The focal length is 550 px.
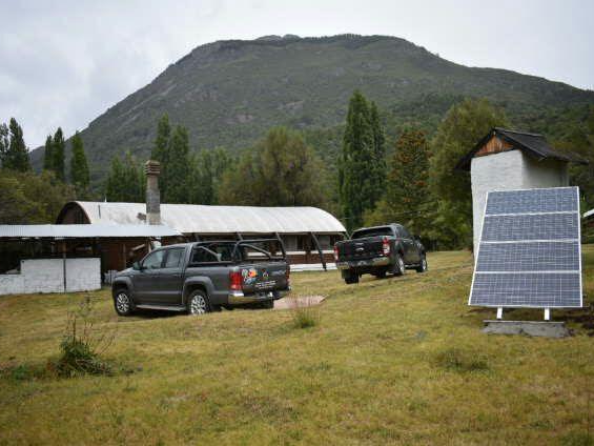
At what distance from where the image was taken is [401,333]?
27.8ft

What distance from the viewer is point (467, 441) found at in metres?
4.52

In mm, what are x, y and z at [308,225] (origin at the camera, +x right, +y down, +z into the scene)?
(743, 167, 35307)

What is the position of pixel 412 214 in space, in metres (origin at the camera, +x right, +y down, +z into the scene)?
(10.67, -0.83, 50.67)

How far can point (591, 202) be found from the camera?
1729 inches

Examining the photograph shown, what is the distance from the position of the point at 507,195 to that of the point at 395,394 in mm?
6466

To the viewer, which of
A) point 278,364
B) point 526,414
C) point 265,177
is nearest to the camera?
point 526,414

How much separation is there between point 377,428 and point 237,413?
1427mm

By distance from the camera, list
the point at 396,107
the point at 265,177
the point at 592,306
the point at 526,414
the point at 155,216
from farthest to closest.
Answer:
1. the point at 396,107
2. the point at 265,177
3. the point at 155,216
4. the point at 592,306
5. the point at 526,414

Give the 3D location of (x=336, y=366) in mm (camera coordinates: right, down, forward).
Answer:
(494, 1774, 6804)

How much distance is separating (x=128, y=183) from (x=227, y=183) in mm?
19612

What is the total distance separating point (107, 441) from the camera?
4944 millimetres

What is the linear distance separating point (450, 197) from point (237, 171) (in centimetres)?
2282

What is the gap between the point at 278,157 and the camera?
48489 mm

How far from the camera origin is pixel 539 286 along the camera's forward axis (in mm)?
8267

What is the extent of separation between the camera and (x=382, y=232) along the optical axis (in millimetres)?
18393

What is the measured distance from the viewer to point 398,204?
50622mm

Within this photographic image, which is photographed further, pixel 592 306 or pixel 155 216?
pixel 155 216

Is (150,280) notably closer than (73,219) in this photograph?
Yes

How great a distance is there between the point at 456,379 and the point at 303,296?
996 centimetres

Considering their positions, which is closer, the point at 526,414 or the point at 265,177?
the point at 526,414

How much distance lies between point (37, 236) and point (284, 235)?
613 inches

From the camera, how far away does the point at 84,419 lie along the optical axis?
5.54 meters
